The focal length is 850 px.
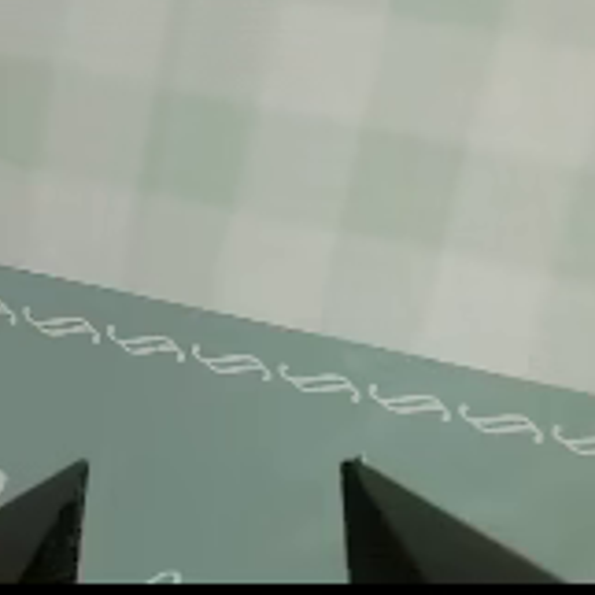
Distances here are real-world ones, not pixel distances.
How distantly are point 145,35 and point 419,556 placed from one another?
23.1 centimetres

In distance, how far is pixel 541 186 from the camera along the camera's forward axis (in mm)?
318

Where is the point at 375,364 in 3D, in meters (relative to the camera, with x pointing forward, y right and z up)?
(0.330, 0.030, -0.026)

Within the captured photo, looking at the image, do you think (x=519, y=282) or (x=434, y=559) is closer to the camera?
(x=434, y=559)

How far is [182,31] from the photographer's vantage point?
313mm

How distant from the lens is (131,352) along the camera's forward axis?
1.088ft

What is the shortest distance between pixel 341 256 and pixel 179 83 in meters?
0.09

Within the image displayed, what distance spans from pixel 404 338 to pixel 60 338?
135 millimetres

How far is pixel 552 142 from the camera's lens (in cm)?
31.5

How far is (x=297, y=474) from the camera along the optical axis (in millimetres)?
337

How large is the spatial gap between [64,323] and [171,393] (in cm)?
5.1

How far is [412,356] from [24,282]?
0.15 meters

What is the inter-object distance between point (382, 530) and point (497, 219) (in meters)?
0.18

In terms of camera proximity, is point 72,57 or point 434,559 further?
point 72,57

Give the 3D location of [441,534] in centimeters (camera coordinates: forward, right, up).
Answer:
(15.4, 2.6, -4.2)

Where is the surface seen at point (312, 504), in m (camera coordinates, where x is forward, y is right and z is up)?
(0.338, 0.006, -0.083)

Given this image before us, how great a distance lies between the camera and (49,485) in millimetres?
170

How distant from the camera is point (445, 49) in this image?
0.31 metres

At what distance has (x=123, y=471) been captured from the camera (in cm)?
33.8

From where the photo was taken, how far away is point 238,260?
32.5cm
